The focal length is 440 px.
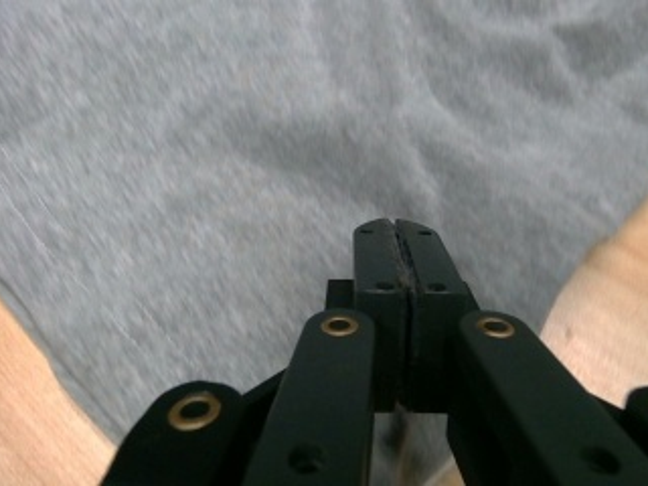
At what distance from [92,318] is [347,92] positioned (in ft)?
0.338

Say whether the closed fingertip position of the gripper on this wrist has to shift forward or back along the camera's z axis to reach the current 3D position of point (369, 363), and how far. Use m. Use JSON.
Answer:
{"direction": "back", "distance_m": 0.048}

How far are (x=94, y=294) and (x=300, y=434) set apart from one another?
0.318 ft

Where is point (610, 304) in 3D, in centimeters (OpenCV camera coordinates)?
(7.8, 1.7, 11.3)

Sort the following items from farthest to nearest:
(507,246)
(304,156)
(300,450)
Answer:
1. (304,156)
2. (507,246)
3. (300,450)

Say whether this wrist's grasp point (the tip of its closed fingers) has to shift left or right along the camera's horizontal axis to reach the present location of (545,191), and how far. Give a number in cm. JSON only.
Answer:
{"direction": "right", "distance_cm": 4.3}

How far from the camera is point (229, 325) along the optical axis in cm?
10.3

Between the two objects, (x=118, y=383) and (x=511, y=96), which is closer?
(x=118, y=383)

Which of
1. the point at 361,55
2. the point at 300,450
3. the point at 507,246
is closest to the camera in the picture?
the point at 300,450

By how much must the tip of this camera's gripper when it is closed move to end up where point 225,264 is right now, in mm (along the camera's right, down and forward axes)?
(-41, -1, 0)

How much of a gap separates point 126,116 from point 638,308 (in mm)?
162

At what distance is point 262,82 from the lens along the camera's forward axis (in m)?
0.151

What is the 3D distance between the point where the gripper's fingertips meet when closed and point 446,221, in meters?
0.022

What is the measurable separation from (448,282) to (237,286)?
5.2 centimetres

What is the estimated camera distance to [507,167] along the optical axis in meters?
0.125

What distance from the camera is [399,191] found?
4.97 inches

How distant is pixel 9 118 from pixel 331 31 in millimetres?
114

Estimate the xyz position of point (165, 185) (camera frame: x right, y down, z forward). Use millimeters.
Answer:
(-45, -16, 128)

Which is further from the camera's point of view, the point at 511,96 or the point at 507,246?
the point at 511,96

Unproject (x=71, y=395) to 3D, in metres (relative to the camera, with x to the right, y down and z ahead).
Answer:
(-0.063, 0.039, 0.115)

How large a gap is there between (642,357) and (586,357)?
0.044 feet

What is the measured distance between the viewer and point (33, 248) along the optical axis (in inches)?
5.27

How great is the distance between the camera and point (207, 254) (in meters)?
0.113

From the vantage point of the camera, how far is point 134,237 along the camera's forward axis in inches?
5.29

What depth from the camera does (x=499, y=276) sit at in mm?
107

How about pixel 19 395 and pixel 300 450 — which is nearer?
pixel 300 450

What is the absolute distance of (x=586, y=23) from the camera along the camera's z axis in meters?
0.146
